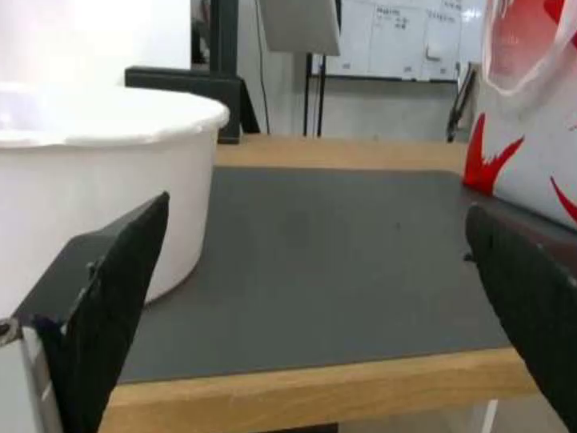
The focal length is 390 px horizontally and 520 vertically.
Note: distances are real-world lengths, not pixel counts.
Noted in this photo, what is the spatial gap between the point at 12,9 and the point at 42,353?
33.09 inches

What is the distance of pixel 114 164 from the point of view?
21.9 cm

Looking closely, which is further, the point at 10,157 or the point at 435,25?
the point at 435,25

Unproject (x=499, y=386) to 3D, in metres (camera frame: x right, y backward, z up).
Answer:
(0.149, -0.273, -0.090)

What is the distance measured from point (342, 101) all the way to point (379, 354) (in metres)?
3.102

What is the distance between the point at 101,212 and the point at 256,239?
177 millimetres

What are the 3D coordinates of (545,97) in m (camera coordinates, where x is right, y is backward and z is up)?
(0.286, -0.432, 0.100)

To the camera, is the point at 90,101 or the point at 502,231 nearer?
the point at 502,231

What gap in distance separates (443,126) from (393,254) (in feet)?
11.215

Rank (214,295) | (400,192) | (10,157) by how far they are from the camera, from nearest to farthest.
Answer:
(10,157) < (214,295) < (400,192)

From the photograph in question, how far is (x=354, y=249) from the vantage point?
38.3cm

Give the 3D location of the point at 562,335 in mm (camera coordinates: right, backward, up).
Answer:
(63, -90, -21)

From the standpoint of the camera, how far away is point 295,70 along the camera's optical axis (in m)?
3.035

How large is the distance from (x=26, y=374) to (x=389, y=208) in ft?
1.504

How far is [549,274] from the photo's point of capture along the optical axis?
93 mm

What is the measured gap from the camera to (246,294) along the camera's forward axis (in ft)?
0.985

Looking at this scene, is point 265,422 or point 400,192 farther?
point 400,192

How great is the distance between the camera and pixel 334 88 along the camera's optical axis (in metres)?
3.188

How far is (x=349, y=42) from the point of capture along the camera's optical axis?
297.1 centimetres

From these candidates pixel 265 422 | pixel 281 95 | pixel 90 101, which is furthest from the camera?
pixel 281 95

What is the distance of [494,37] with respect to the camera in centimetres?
46.8

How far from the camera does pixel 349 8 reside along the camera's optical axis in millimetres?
2905

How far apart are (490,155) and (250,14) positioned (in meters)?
2.580
